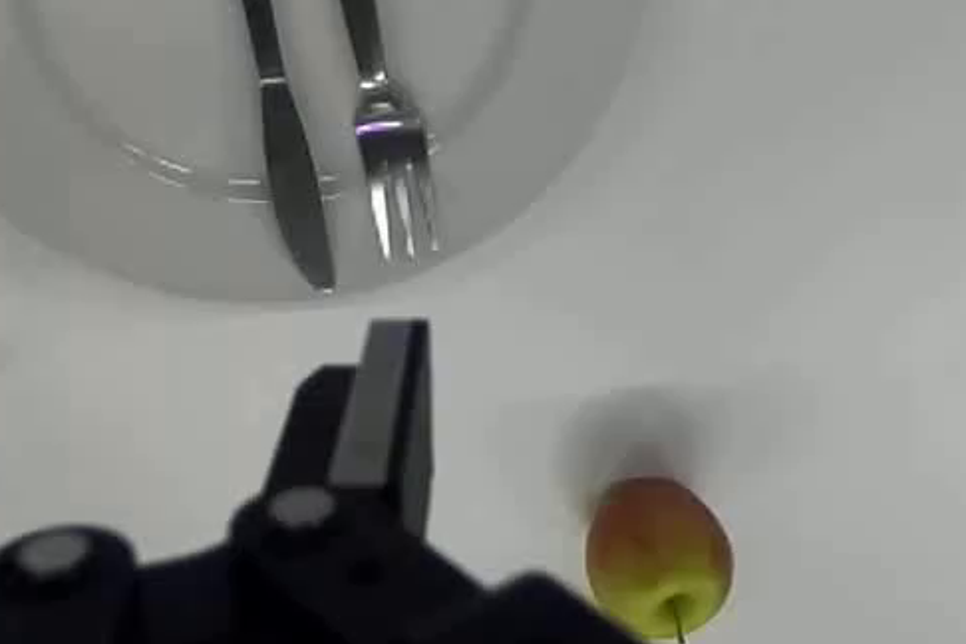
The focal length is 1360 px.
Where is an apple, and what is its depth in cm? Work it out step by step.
Position in the image: (656, 553)
Edges: (587, 559), (732, 559)
Size in the image = 732 − 587 = 145 px
Real size ≈ 6.5 cm
Distance = focal length × real size ÷ size in the image = 1360 × 6.5 ÷ 145 = 61.0 cm
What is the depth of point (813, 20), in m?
0.538
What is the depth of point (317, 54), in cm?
48.7
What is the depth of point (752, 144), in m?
0.563
